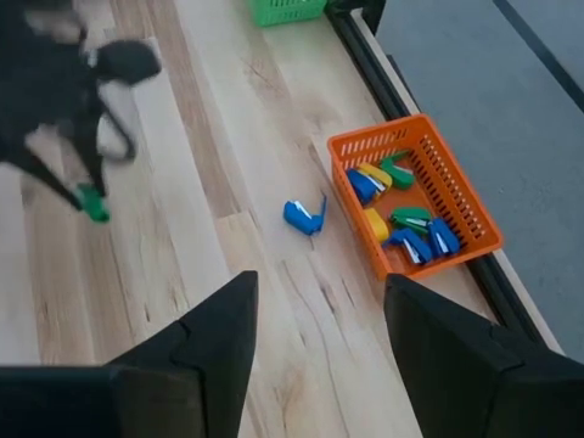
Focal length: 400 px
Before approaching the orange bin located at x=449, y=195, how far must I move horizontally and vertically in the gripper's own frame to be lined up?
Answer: 15.2 cm right; 5.8 cm down
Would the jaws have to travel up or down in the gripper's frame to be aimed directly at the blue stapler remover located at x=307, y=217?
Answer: down
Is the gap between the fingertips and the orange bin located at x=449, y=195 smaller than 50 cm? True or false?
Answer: true
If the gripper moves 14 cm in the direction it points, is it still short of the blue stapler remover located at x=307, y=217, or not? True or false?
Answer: true
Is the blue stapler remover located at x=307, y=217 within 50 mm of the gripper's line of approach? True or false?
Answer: false
